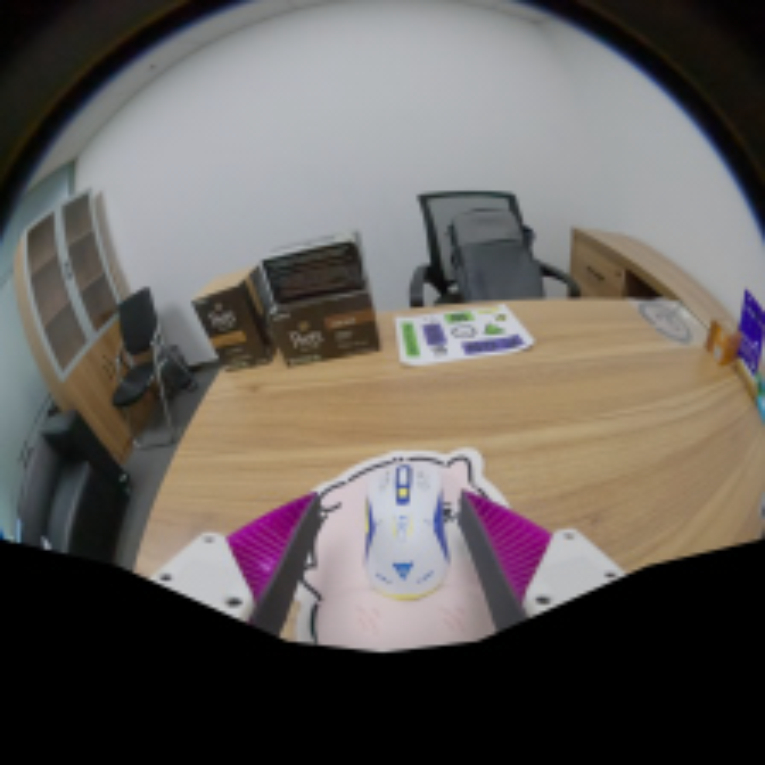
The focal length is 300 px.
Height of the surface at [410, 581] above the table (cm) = 2.3
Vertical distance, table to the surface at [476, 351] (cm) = 0.0
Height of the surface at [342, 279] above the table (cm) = 11.9
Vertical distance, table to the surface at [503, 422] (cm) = 0.0
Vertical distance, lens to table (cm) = 24.9
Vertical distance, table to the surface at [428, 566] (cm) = 2.5
